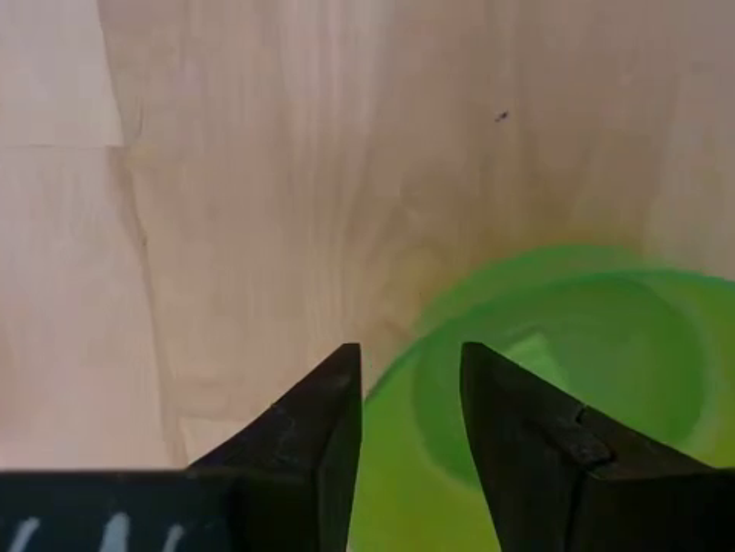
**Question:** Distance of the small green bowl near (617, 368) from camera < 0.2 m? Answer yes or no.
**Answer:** yes

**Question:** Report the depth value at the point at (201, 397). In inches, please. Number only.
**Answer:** 6

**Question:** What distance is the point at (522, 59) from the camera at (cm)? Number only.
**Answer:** 11

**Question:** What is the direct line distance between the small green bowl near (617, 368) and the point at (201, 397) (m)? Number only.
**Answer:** 0.13

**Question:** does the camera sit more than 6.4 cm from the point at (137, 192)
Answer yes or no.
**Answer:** yes

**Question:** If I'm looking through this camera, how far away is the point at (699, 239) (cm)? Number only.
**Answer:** 12

